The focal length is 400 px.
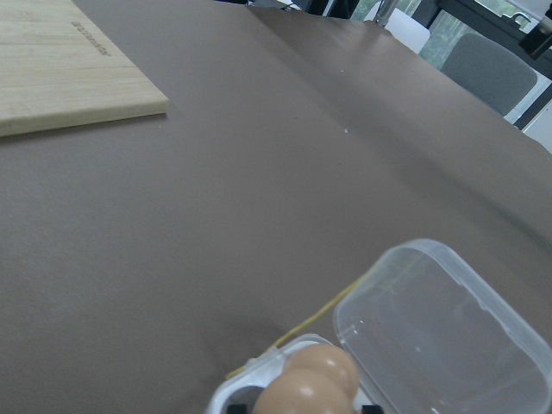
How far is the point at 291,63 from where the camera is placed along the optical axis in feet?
2.28

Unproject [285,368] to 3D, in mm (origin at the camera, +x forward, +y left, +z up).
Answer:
(237, -5, -94)

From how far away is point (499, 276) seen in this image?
0.49 meters

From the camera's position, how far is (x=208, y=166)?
1.312ft

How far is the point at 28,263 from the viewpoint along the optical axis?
0.833 feet

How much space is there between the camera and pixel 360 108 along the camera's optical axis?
687 mm

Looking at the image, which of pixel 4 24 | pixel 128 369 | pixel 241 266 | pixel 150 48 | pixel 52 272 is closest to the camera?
pixel 128 369

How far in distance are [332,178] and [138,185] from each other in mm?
234

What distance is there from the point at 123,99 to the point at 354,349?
0.31 metres

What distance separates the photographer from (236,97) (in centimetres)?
52.7

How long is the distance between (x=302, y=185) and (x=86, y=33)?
29.5 cm

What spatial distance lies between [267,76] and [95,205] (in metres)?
0.39

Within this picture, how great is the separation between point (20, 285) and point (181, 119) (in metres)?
0.25

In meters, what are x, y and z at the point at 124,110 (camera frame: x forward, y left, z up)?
(0.390, 0.147, 0.096)

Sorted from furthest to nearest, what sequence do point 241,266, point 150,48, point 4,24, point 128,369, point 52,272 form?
1. point 150,48
2. point 4,24
3. point 241,266
4. point 52,272
5. point 128,369

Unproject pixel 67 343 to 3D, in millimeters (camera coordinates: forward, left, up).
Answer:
(230, 120, -77)

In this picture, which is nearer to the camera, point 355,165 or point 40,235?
point 40,235

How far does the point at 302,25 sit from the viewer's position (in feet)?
2.92

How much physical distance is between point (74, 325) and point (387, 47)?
3.557 feet

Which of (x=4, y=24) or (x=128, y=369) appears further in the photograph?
(x=4, y=24)

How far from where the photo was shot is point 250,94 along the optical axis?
549mm

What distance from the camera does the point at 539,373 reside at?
21.3cm
